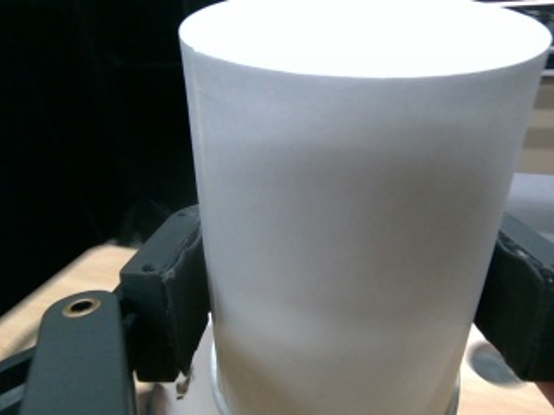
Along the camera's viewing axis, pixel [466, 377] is 0.327 m out.
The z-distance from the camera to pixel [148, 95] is 1.301 m.
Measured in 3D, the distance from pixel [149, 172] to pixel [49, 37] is 0.518 m.
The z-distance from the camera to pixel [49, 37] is 1.164 m.
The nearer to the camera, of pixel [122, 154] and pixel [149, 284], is pixel [149, 284].
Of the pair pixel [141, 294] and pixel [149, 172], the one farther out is pixel [149, 172].
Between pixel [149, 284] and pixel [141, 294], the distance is 0.003 m.
